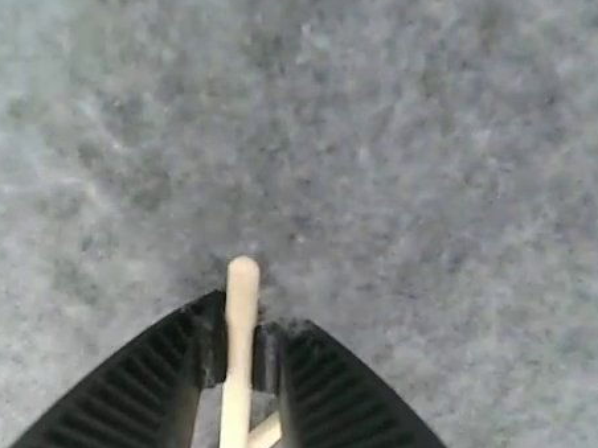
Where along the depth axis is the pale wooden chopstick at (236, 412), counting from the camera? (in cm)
Relative to the camera, the pale wooden chopstick at (236, 412) sits at a depth of 13.1 cm.

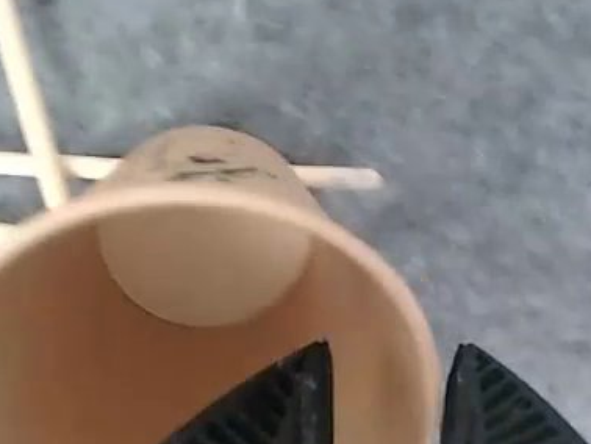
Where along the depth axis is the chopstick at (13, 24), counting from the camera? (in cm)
Relative to the camera, the chopstick at (13, 24) sits at a depth of 17.7 cm.

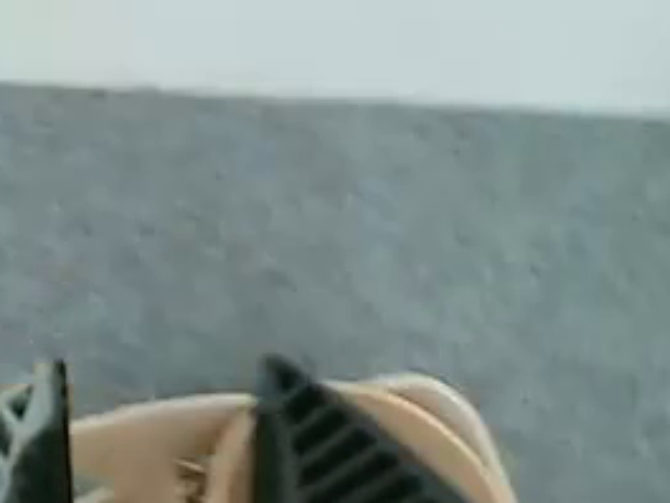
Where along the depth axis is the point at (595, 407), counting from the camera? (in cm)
Relative to the camera, the point at (595, 407) sits at a depth of 52.4 cm.

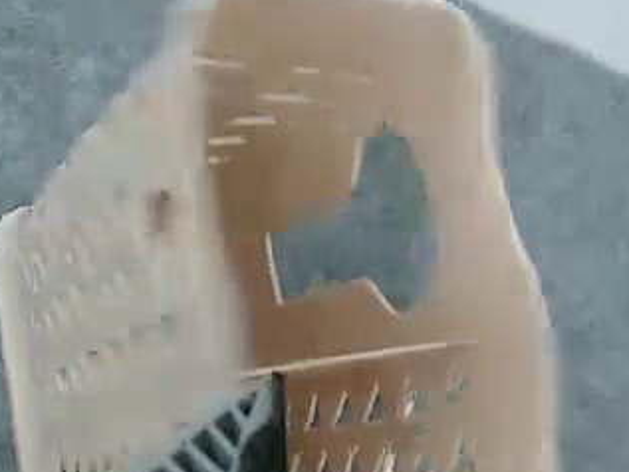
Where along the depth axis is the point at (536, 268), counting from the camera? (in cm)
Relative to the camera, the point at (536, 268) sits at a depth of 40.0 cm.

